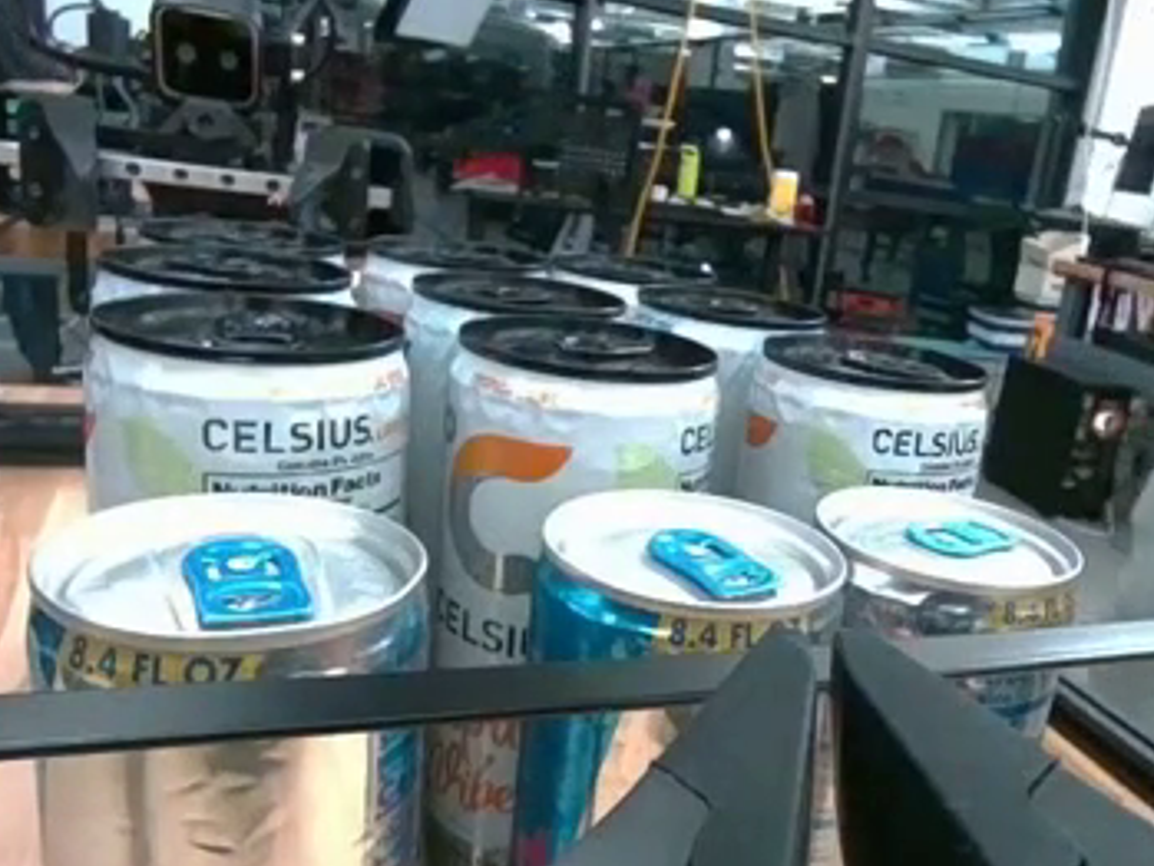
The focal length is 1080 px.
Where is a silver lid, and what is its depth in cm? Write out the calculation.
Location: (600, 527)
Edge pixels: (542, 535), (844, 572)
Size in pixels = √((844 − 542)² + (572 − 535)²) = 304 px
Real size ≈ 5.3 cm
Depth = focal length × real size / size in pixels = 1080 × 5.3 / 304 = 18.8 cm
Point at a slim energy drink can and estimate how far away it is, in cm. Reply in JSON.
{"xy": [580, 394], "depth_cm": 20.2}
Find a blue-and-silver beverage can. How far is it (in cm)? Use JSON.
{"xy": [226, 586], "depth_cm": 15.5}
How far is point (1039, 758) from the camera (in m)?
0.08
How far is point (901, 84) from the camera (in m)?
4.38
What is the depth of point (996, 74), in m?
4.41
